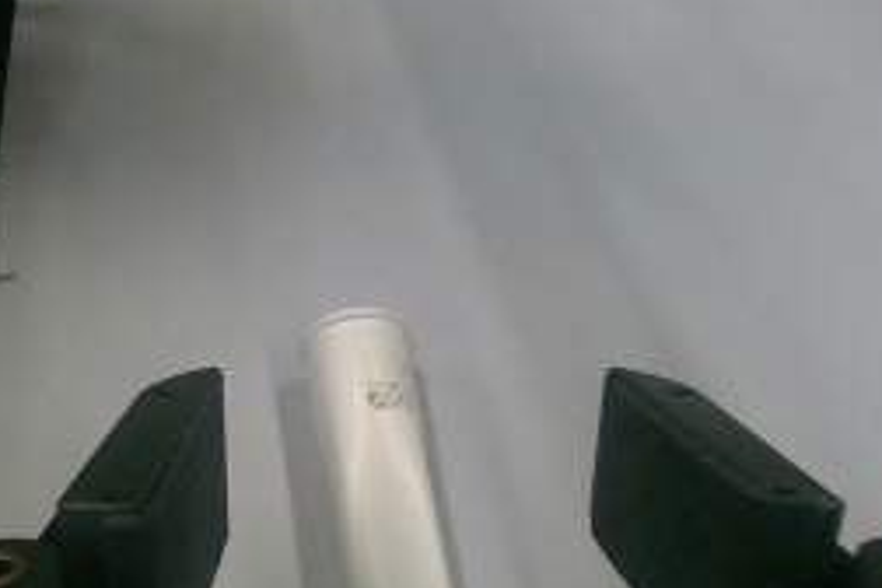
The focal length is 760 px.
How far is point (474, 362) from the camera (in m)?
0.197
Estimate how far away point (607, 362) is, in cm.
19.7
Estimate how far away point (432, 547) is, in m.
0.148
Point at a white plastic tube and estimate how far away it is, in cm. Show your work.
Location: (355, 348)
Endpoints: (341, 532), (434, 516)
Span in pixels = √((434 - 341)² + (532 - 516)²) = 94 px
Actual span ≈ 1.9 cm
Depth = focal length × actual span / span in pixels = 760 × 1.9 / 94 = 15.4 cm
